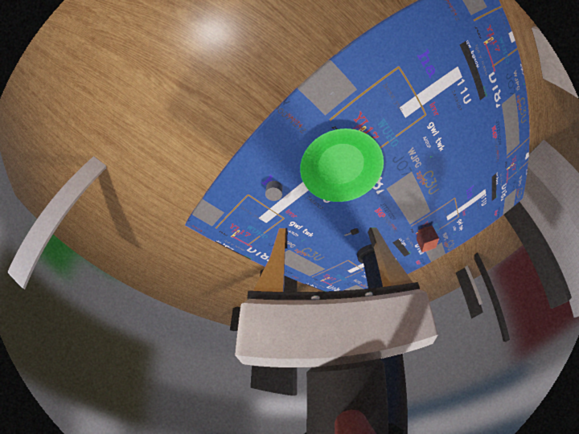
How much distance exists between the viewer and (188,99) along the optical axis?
76.8 cm

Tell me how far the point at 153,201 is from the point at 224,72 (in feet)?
3.616

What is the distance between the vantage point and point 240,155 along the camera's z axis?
35.7 cm

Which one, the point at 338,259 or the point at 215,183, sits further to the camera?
the point at 338,259

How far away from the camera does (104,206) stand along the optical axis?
4.252 feet

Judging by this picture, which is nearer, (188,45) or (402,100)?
(402,100)

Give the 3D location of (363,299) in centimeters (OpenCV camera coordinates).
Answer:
(4.5, 5.0, 10.5)

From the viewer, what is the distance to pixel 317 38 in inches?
22.82

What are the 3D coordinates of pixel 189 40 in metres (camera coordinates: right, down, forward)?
(-0.462, -0.814, 0.546)

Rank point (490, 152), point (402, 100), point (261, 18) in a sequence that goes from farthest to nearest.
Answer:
point (261, 18) → point (490, 152) → point (402, 100)

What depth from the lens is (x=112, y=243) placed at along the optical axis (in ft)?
5.819

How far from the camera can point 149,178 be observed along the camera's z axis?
1112 mm

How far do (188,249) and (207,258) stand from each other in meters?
0.210

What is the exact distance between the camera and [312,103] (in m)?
0.283

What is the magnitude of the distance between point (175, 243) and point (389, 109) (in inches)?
75.75

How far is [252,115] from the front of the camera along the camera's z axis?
2.817 ft

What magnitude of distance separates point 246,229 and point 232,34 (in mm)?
842

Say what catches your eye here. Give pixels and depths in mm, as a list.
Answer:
- cap (273, 190): 388 mm
- block (427, 239): 475 mm
- plate (342, 165): 365 mm
- key (352, 231): 510 mm
